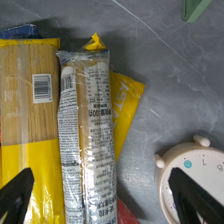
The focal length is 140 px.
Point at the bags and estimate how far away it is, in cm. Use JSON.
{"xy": [30, 104], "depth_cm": 18.6}
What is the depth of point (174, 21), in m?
0.248
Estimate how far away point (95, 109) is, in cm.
18.7
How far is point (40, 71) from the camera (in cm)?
19.5
